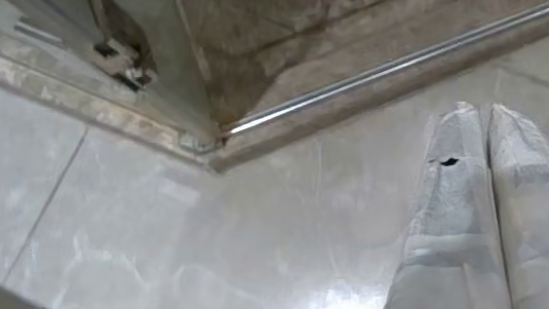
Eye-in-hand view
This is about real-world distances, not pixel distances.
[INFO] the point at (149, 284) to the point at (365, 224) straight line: 255 mm
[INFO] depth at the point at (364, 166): 791 mm
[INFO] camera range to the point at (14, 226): 884 mm
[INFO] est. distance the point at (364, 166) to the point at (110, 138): 317 mm
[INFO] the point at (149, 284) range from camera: 816 mm
